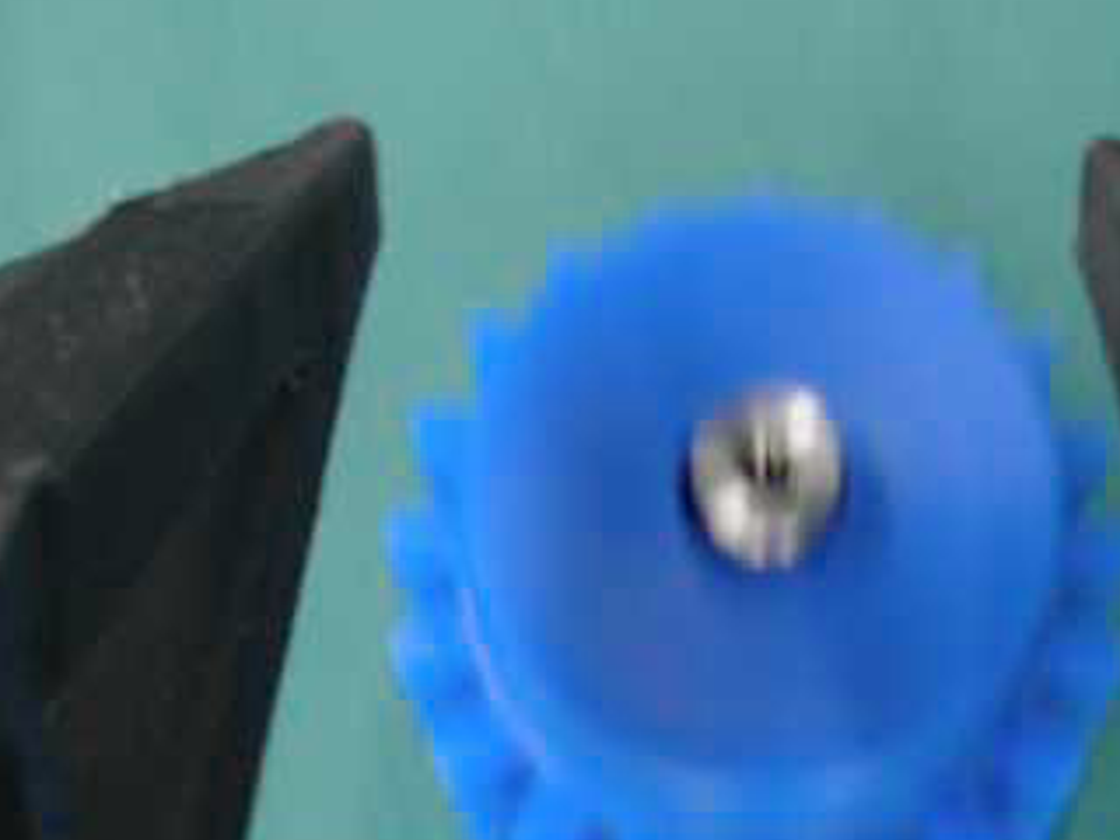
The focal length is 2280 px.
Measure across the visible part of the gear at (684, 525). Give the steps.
Actual span: about 6.2 cm
Edges: (393, 525), (1111, 525)
Apparent span = 1111 - 393 = 718 px
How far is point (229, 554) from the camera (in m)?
0.128
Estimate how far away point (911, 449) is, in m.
0.183
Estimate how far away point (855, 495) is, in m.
0.181
